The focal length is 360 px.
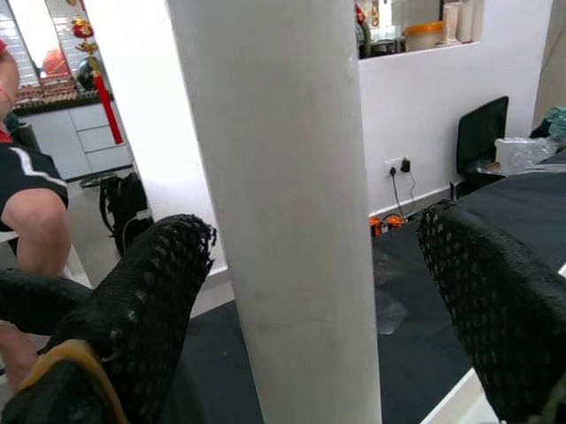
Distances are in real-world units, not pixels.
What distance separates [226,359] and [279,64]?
0.859ft

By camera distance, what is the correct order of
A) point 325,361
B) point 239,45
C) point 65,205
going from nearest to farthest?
1. point 239,45
2. point 325,361
3. point 65,205

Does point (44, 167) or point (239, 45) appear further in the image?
point (44, 167)

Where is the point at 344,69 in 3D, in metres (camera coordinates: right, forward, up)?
(0.011, 0.067, 0.026)

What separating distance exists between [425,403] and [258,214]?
0.213 m

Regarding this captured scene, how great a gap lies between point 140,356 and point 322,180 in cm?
4.6

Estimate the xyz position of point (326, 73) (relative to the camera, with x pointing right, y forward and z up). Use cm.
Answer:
(0.7, 6.4, 2.4)

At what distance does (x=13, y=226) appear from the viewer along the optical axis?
0.795 metres

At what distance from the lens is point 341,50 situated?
0.217 ft

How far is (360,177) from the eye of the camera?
2.98 inches

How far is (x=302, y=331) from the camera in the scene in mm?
80

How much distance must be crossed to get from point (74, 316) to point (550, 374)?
0.080 meters

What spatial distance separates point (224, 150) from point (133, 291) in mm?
31

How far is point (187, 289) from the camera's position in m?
0.085

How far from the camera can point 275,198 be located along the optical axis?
0.070 metres

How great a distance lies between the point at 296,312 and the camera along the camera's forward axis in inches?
3.10

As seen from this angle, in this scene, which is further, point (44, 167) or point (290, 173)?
point (44, 167)

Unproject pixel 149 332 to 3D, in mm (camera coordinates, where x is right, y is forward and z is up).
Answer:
(-25, 63, -23)

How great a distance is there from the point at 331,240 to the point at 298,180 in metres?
0.015

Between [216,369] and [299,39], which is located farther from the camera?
[216,369]

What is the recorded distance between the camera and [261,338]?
0.274ft

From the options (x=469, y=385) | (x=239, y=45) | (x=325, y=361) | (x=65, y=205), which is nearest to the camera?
(x=239, y=45)

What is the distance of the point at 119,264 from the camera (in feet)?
0.242
